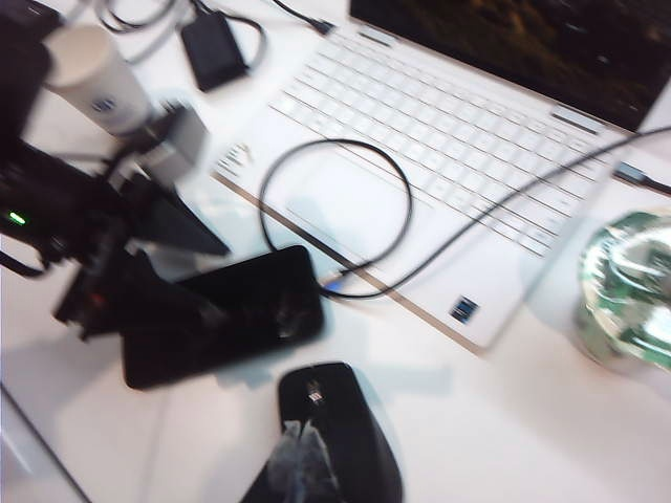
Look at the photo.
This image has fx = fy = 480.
How far from the camera would you say point (121, 344) is (cm)? A rough figure will do. 40
Can you tell if point (585, 30) is more than 10 cm away from the camera? yes
How far off is point (579, 439) from whoever took this picture (cm)? A rough figure will do. 31
Which of point (432, 395) and point (29, 182) is at the greater distance from the camera? point (432, 395)
What distance is point (246, 334) from the camera at (cm)? A rough figure will do. 37
Taking depth into account, what's the distance between point (110, 263) and point (585, 30) (cm)? A rough figure will do. 37
